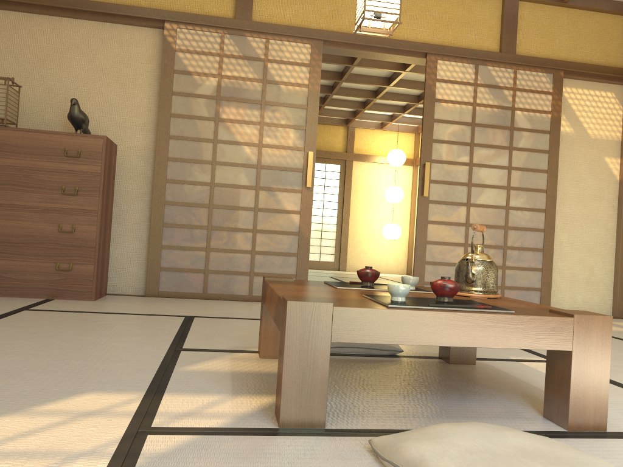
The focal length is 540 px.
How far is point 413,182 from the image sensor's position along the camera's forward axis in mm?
10938

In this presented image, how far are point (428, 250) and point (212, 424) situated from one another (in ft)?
11.7

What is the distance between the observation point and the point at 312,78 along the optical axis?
4599mm

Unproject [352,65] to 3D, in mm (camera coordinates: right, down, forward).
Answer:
(543, -2225, 7137)

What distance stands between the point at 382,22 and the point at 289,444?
107 inches

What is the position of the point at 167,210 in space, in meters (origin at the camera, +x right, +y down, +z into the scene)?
(-1.18, -0.19, 4.41)

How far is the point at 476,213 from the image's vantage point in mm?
4832

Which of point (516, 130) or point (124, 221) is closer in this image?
point (124, 221)

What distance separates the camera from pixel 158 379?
1.89 meters

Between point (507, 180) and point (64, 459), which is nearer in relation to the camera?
point (64, 459)

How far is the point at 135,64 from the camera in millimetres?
4480

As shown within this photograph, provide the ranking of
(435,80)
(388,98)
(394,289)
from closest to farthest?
(394,289) < (435,80) < (388,98)

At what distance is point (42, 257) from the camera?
380 centimetres

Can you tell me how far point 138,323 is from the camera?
9.99ft

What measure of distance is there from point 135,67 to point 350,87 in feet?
15.4

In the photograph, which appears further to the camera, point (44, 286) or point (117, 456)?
point (44, 286)

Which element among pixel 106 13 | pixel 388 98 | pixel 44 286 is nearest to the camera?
pixel 44 286

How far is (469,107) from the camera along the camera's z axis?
483 centimetres

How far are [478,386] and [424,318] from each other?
28.4 inches

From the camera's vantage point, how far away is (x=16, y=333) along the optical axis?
254cm

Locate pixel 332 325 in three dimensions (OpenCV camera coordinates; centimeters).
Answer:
(6, 26, 151)

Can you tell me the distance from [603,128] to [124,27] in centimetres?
444

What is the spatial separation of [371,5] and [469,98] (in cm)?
206
